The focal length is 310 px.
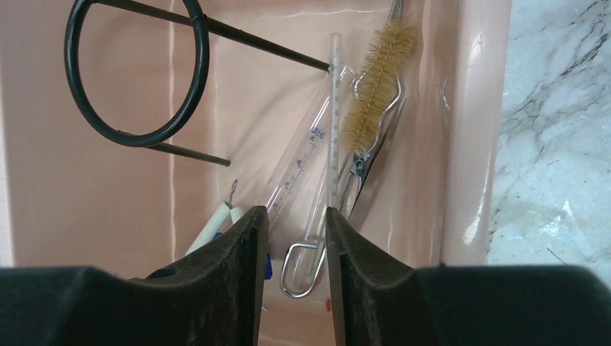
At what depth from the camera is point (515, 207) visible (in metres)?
0.209

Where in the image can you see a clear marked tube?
(302, 155)

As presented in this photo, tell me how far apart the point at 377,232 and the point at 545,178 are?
0.115 meters

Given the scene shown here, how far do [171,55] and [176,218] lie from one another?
0.126 m

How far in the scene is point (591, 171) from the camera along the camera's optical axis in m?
0.193

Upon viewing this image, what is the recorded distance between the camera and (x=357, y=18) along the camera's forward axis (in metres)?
0.221

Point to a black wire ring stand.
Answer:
(137, 72)

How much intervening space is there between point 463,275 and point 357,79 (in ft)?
0.685

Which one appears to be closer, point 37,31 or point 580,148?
point 37,31

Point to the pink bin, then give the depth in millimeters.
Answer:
[468, 144], 83 millimeters

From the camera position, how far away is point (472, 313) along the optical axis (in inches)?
1.20

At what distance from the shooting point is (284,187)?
255 mm

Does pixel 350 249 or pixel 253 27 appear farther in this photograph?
pixel 253 27

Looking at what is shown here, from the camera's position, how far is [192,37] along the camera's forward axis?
0.802 feet

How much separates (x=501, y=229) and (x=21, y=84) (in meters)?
0.290

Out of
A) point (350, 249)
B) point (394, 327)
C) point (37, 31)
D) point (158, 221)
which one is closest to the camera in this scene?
point (394, 327)

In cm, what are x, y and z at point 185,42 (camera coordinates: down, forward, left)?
(-10.2, 24.0, 9.4)

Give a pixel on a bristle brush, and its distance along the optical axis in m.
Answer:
[378, 79], 0.213 m

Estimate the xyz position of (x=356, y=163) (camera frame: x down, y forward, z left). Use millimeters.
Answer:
(-8, 234, -37)

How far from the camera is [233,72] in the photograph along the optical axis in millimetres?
260

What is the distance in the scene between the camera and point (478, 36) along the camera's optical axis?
0.262 ft
